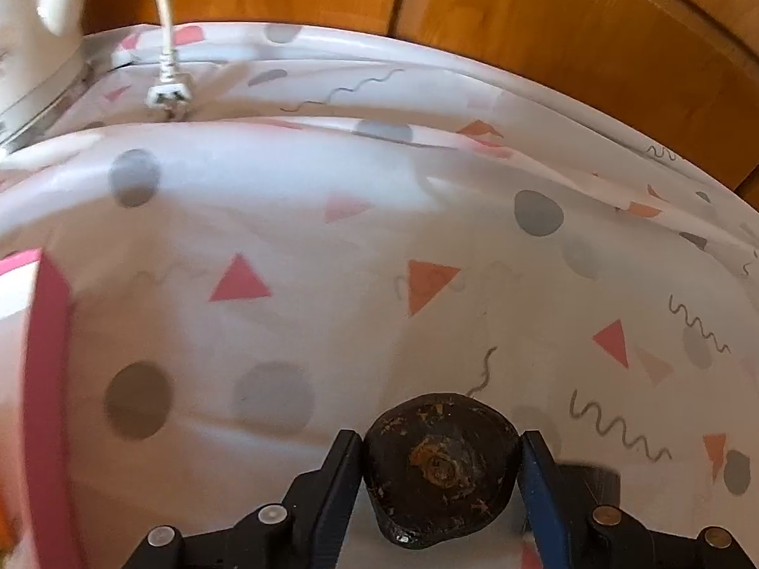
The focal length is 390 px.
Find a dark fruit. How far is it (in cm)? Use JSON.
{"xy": [442, 457], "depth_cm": 9.8}
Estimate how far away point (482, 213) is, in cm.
20.0
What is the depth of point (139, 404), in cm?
11.2
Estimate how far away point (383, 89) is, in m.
0.223
